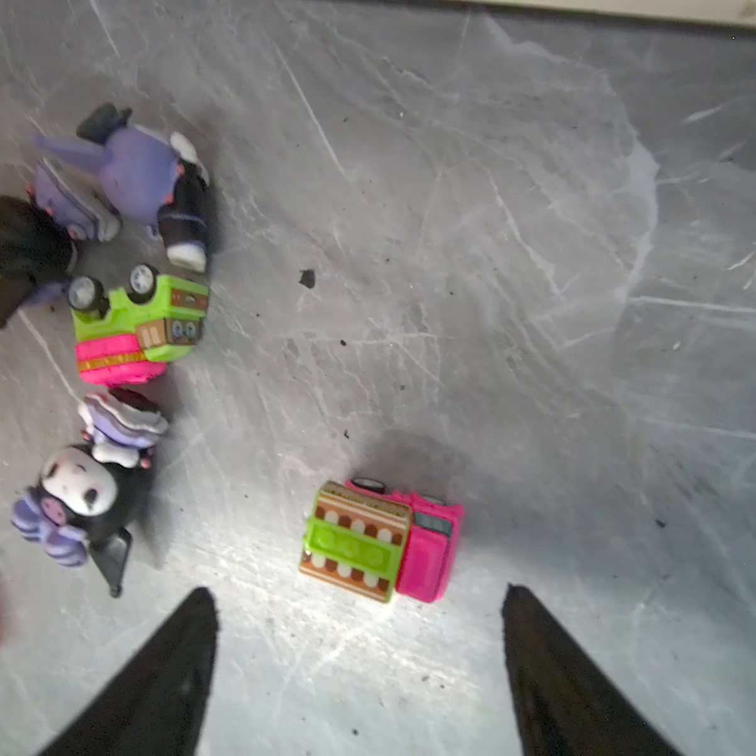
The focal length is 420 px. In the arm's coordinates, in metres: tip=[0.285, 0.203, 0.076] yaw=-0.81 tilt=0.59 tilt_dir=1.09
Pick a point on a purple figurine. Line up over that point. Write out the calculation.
Purple figurine: pixel (147, 174)
Spot straight below the gripper: (375, 560)
Gap right in the image: about -0.082 m
Gap up in the image: about 0.120 m
Image right, in the arm's axes = (cos(yaw), sin(yaw)) = (cos(-0.81), sin(-0.81)) = (0.689, -0.724)
Image up, in the arm's axes = (-sin(yaw), cos(yaw)) = (0.724, 0.689)
Move = gap right * image right + gap up * image up = -0.082 * (0.689, -0.724) + 0.120 * (0.724, 0.689) = (0.030, 0.142) m
Target = tip + move = (0.285, 0.203) + (0.030, 0.142) = (0.315, 0.345) m
Distance to move = sqrt(0.030^2 + 0.142^2) = 0.145 m
Lined up already (within 0.02 m)? 0.145 >= 0.02, so no
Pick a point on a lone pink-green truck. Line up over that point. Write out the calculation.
Lone pink-green truck: pixel (382, 544)
Spot straight below the gripper: (375, 560)
Gap right in the image: about 0.002 m
Gap up in the image: about 0.004 m
Image right, in the arm's axes = (cos(yaw), sin(yaw)) = (cos(-0.81), sin(-0.81)) = (0.689, -0.724)
Image up, in the arm's axes = (-sin(yaw), cos(yaw)) = (0.724, 0.689)
Move = gap right * image right + gap up * image up = 0.002 * (0.689, -0.724) + 0.004 * (0.724, 0.689) = (0.004, 0.001) m
Target = tip + move = (0.285, 0.203) + (0.004, 0.001) = (0.289, 0.204) m
Distance to move = sqrt(0.004^2 + 0.001^2) = 0.004 m
Lined up already (within 0.02 m)? 0.004 < 0.02, so yes
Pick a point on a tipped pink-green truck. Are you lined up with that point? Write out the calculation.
Tipped pink-green truck: pixel (138, 328)
Spot straight below the gripper: (375, 560)
Gap right in the image: about -0.089 m
Gap up in the image: about 0.069 m
Image right, in the arm's axes = (cos(yaw), sin(yaw)) = (cos(-0.81), sin(-0.81)) = (0.689, -0.724)
Image up, in the arm's axes = (-sin(yaw), cos(yaw)) = (0.724, 0.689)
Move = gap right * image right + gap up * image up = -0.089 * (0.689, -0.724) + 0.069 * (0.724, 0.689) = (-0.011, 0.112) m
Target = tip + move = (0.285, 0.203) + (-0.011, 0.112) = (0.274, 0.315) m
Distance to move = sqrt((-0.011)^2 + 0.112^2) = 0.113 m
Lined up (within 0.02 m)? 0.113 >= 0.02, so no
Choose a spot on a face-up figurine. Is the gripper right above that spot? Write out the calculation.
Face-up figurine: pixel (87, 490)
Spot straight below the gripper: (375, 560)
Gap right in the image: about -0.103 m
Gap up in the image: about 0.014 m
Image right, in the arm's axes = (cos(yaw), sin(yaw)) = (cos(-0.81), sin(-0.81)) = (0.689, -0.724)
Image up, in the arm's axes = (-sin(yaw), cos(yaw)) = (0.724, 0.689)
Move = gap right * image right + gap up * image up = -0.103 * (0.689, -0.724) + 0.014 * (0.724, 0.689) = (-0.061, 0.084) m
Target = tip + move = (0.285, 0.203) + (-0.061, 0.084) = (0.224, 0.287) m
Distance to move = sqrt((-0.061)^2 + 0.084^2) = 0.104 m
Lined up (within 0.02 m)? 0.104 >= 0.02, so no
